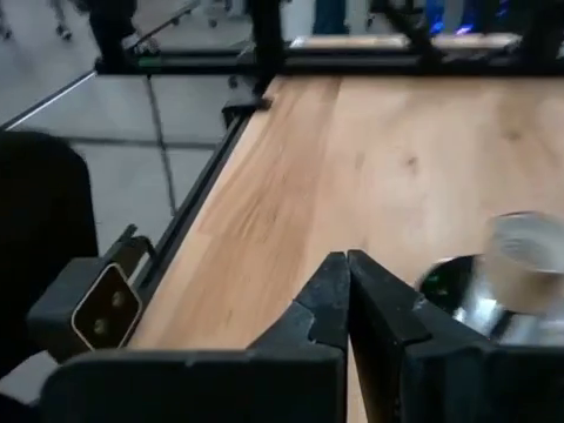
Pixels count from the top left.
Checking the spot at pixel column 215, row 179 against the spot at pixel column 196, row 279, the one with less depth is the spot at pixel column 196, row 279.
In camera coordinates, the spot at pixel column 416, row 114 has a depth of 17.9 inches.
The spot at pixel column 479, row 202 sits 12.3 inches from the camera.
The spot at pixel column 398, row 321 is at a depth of 2.6 inches.
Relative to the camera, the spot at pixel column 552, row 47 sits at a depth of 18.2 inches.
